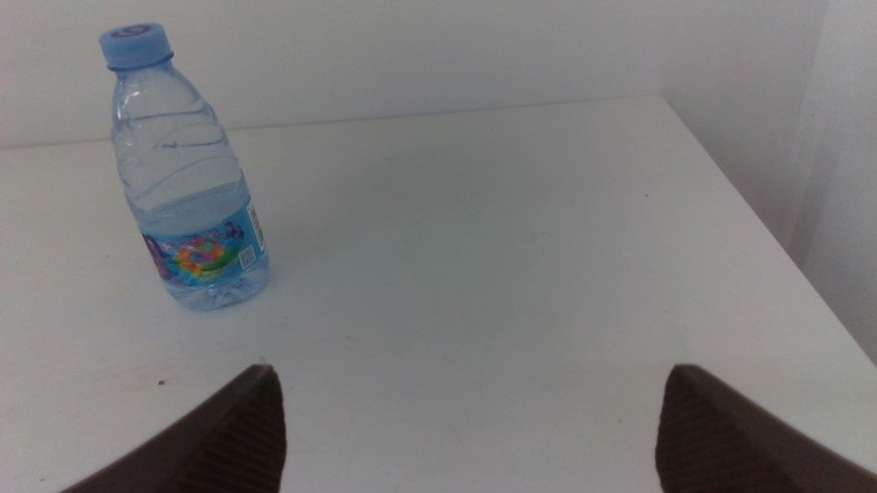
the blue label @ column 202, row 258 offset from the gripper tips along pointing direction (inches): 9.0
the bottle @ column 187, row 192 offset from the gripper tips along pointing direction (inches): 8.9
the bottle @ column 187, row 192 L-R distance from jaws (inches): 5.6 to the left
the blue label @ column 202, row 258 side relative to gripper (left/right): left
